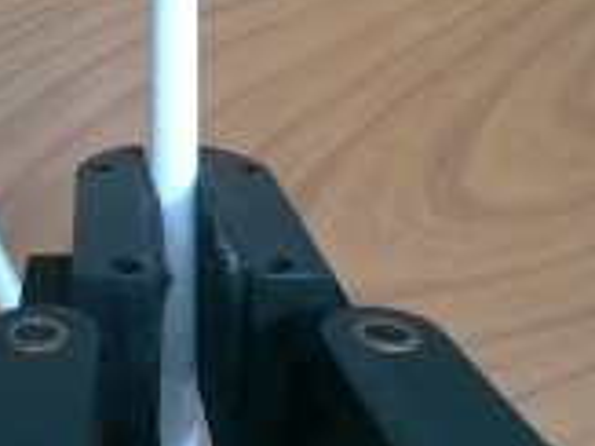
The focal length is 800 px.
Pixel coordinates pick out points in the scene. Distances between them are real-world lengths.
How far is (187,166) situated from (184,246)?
1.1 centimetres

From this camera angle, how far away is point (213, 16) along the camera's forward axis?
170 millimetres

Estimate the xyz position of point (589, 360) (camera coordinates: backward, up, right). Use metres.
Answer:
(-0.185, -0.029, 0.060)

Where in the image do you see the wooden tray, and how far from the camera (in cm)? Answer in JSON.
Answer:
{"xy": [531, 53], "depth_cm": 21.0}

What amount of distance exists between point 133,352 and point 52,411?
0.020 metres

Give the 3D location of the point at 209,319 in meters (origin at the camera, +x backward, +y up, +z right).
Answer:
(-0.093, -0.011, -0.011)

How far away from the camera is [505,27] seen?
0.688 feet

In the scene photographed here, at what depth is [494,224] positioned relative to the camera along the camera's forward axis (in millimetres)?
186

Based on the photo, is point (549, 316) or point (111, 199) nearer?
point (111, 199)

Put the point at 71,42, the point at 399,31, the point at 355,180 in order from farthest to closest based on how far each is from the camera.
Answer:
the point at 399,31 > the point at 355,180 > the point at 71,42

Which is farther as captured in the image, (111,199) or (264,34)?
(264,34)

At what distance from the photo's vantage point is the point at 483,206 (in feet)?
0.611

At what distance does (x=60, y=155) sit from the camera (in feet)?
0.469

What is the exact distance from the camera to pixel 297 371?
0.084m

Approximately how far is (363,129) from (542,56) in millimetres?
60

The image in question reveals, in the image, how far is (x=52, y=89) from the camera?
0.147 m

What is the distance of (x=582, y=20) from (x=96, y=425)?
0.639ft

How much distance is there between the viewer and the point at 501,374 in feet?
0.568
